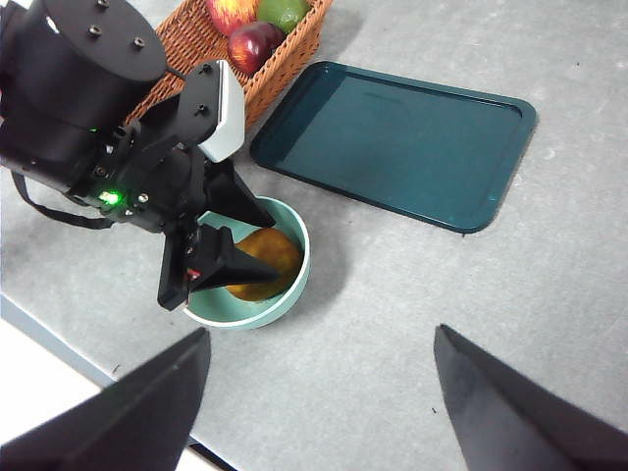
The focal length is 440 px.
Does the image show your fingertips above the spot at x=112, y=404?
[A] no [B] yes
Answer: [B] yes
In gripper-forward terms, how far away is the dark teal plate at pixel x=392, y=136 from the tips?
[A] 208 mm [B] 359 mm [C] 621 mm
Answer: [B] 359 mm
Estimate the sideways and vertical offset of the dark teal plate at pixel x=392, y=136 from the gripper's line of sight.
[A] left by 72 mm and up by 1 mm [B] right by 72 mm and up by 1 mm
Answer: [B] right by 72 mm and up by 1 mm
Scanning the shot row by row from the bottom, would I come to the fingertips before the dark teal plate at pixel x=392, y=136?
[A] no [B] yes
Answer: [B] yes
